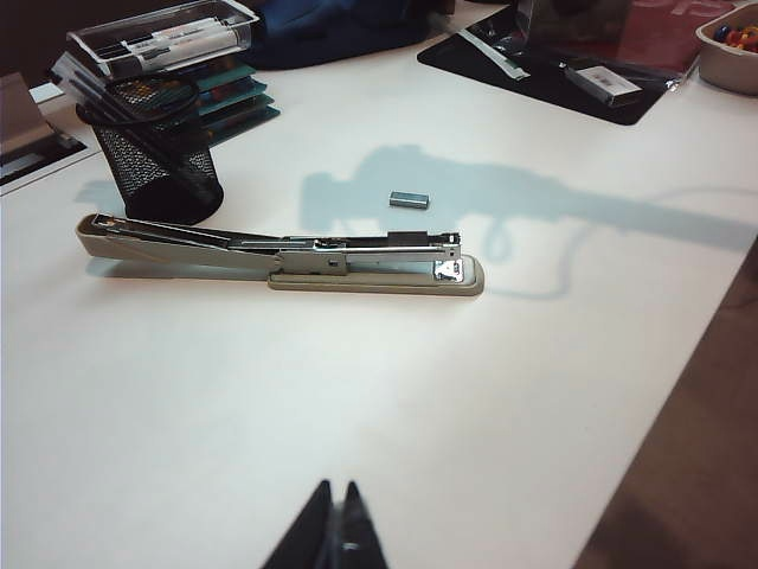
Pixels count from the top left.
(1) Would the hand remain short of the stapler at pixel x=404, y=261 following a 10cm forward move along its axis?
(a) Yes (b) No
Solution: a
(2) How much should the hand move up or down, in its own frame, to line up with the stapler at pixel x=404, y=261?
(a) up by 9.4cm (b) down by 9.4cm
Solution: b
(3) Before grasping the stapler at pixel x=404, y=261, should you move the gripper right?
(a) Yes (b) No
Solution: a
